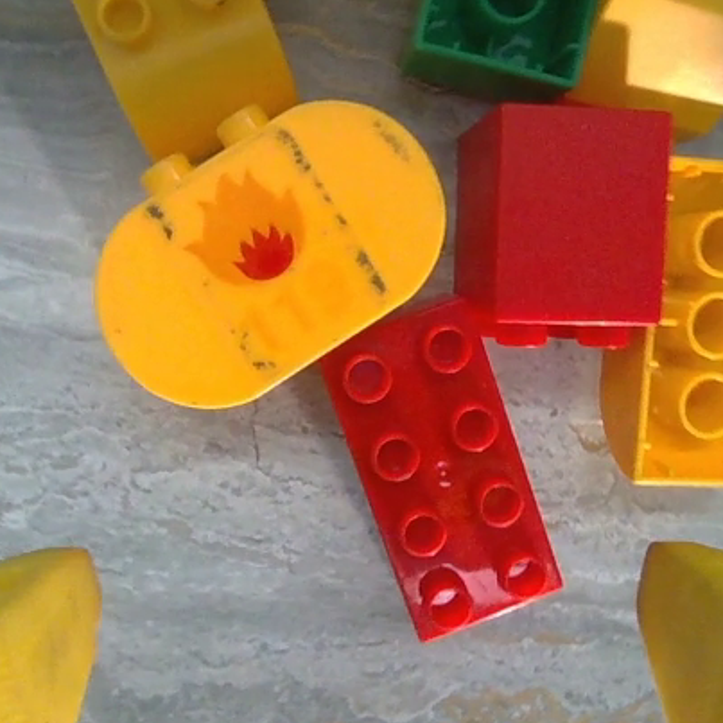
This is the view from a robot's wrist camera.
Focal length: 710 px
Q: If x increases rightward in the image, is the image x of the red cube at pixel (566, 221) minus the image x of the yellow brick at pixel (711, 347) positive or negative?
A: negative
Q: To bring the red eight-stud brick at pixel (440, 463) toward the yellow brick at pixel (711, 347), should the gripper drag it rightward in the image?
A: yes
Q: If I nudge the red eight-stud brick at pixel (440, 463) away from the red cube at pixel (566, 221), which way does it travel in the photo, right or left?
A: left
